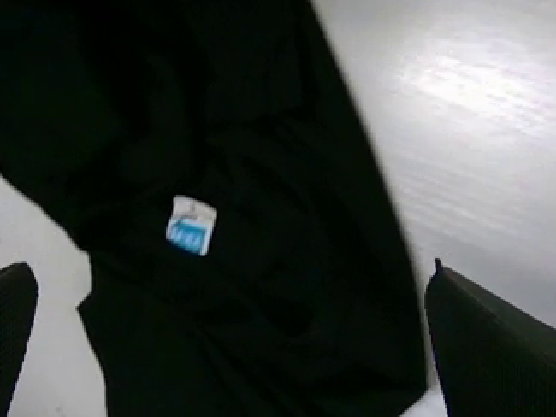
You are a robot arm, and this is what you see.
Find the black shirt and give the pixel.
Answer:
206,217
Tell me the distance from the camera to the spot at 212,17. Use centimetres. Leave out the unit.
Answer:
32.9
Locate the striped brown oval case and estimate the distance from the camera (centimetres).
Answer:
Not found
